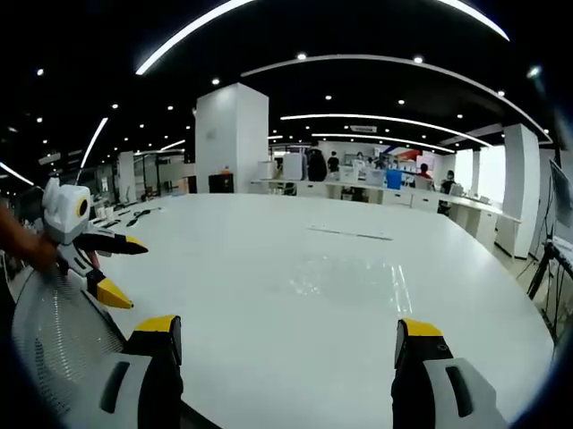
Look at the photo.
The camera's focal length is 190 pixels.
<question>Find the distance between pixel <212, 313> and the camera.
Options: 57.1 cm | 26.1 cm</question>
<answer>26.1 cm</answer>
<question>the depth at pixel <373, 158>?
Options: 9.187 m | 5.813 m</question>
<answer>5.813 m</answer>
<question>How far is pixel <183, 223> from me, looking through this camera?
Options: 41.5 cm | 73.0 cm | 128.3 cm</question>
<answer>73.0 cm</answer>
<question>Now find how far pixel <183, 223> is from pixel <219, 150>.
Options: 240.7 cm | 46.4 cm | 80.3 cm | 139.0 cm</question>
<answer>240.7 cm</answer>
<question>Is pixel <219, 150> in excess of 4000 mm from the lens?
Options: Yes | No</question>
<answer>No</answer>
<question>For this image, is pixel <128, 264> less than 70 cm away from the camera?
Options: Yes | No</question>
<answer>Yes</answer>
